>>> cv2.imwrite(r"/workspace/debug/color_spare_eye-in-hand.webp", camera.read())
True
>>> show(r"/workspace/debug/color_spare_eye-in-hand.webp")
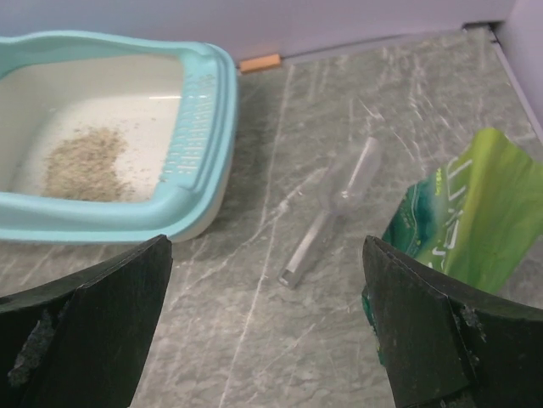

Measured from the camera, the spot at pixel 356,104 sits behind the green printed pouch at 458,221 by 30cm.
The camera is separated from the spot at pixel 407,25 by 57cm.
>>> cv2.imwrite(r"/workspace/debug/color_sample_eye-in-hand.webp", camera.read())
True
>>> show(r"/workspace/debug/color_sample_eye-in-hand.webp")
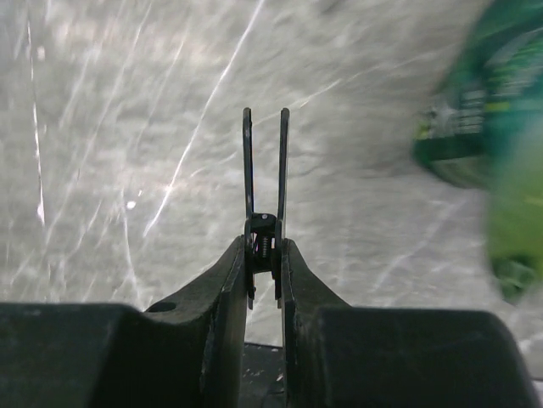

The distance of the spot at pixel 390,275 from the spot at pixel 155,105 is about 26cm.
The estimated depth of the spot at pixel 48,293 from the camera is 34cm.
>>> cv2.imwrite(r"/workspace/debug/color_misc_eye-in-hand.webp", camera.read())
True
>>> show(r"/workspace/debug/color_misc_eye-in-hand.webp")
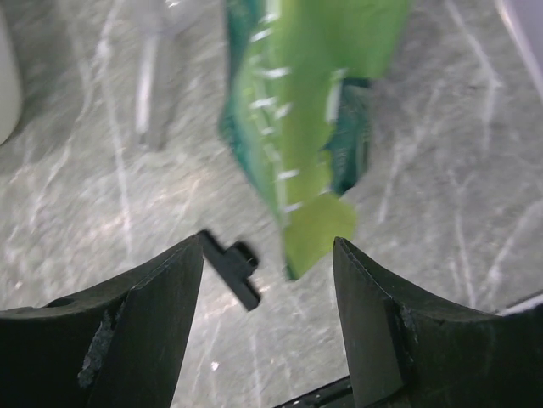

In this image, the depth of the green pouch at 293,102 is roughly 16cm.
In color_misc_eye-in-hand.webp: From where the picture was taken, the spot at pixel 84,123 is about 36cm away.
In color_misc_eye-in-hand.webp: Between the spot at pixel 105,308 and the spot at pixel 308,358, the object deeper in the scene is the spot at pixel 308,358.
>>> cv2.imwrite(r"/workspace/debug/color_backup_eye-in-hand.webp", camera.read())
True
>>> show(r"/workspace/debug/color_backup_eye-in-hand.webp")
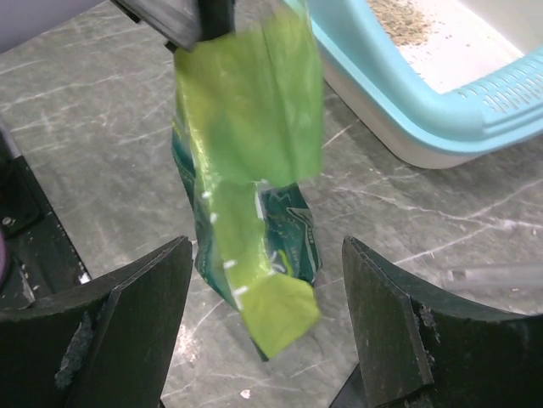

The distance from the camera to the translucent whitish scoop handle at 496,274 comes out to 37cm.
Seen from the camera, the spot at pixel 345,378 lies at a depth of 34cm.
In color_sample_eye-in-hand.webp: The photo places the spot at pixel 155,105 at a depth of 28cm.
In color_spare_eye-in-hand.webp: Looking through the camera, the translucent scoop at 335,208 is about 47cm away.
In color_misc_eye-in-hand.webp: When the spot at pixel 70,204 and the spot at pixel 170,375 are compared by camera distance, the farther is the spot at pixel 70,204.
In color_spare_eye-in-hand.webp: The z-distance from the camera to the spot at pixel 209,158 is 42cm.
